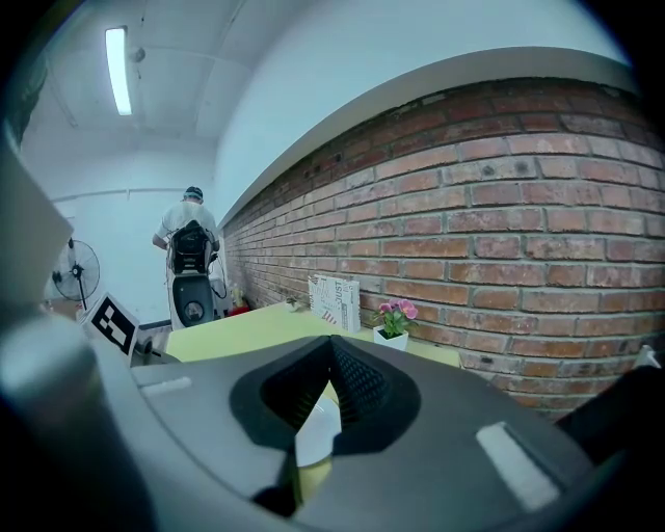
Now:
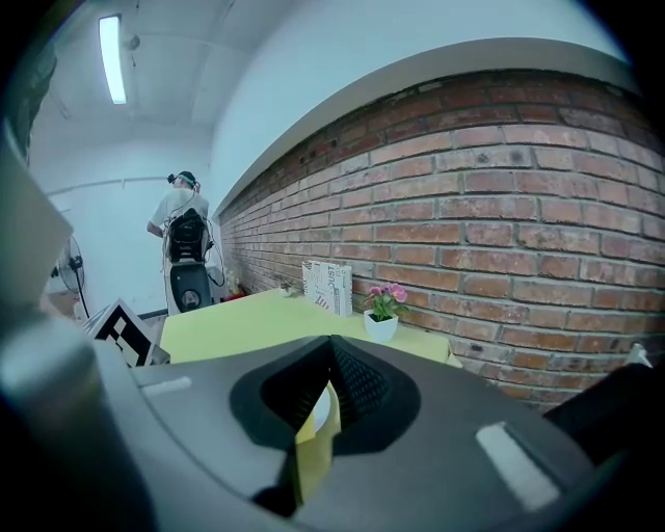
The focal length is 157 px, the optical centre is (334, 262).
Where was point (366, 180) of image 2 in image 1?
[372, 194]
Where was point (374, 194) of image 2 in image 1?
[381, 209]
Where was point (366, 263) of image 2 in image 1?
[373, 278]
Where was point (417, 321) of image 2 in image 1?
[427, 336]
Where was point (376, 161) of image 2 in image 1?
[382, 176]
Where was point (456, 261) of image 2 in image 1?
[465, 274]
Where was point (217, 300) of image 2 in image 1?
[220, 312]
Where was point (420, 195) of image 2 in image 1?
[427, 210]
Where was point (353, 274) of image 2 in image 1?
[361, 289]
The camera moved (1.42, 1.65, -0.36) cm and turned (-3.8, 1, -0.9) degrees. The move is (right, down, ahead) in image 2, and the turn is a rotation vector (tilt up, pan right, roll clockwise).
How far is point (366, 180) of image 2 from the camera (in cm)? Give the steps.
In image 1: (372, 194)
Lens distortion: too large to triangulate
Estimated depth: about 45.1 cm
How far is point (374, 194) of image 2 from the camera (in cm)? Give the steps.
In image 1: (381, 209)
Lens distortion: small
Corrected for the turn = (381, 209) rotated by (3.8, -1, 0.9) degrees = (380, 198)
Shift in x = 380 - 374 = 6 px, too small to triangulate
Estimated depth: about 44.2 cm
